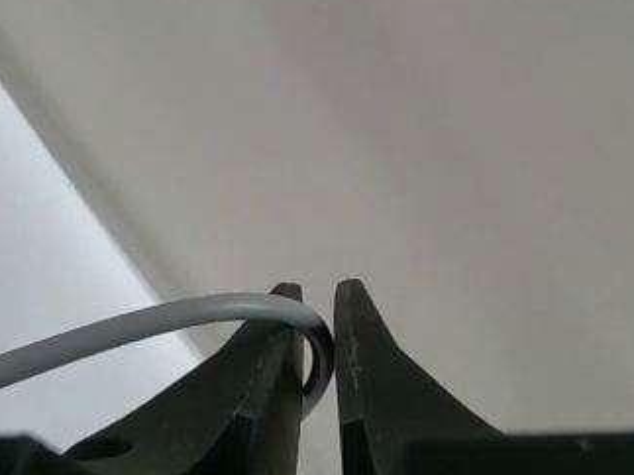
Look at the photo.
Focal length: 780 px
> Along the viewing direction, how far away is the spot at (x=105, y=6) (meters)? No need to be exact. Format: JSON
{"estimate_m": 0.54}
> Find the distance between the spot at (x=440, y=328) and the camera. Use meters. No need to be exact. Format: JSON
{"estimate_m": 0.58}
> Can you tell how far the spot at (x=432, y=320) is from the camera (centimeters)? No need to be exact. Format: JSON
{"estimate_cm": 57}
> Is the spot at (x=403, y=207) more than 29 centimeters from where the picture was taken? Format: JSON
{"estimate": true}
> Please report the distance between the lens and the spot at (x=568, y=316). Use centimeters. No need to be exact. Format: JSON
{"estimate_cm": 53}
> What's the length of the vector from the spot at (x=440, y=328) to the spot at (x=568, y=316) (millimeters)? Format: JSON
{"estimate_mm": 93}
